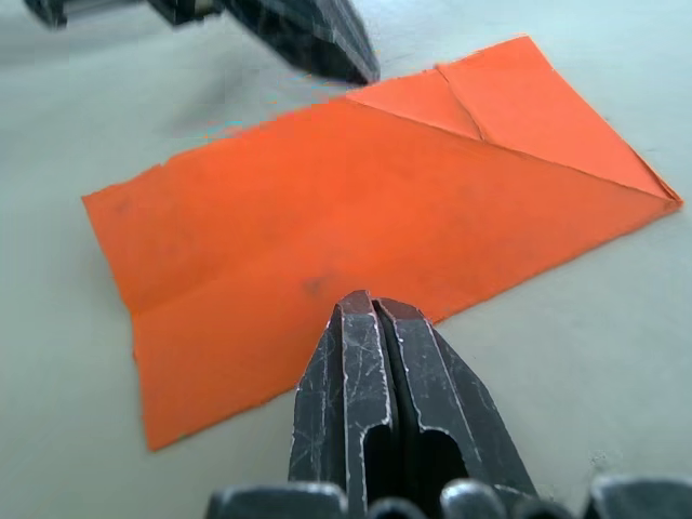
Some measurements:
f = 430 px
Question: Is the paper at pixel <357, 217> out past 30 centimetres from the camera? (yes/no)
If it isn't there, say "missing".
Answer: No.

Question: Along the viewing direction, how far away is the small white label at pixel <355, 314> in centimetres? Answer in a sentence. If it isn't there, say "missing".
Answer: missing

